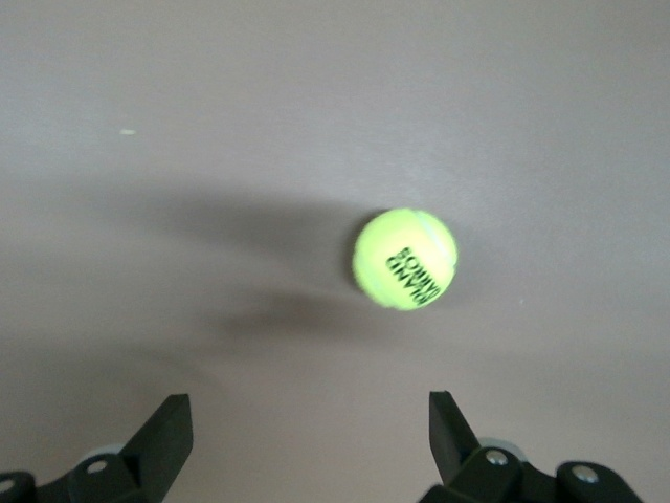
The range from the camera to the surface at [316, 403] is 325 mm.
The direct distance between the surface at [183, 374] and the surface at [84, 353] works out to 80 mm.
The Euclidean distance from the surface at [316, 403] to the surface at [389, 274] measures 138 mm.
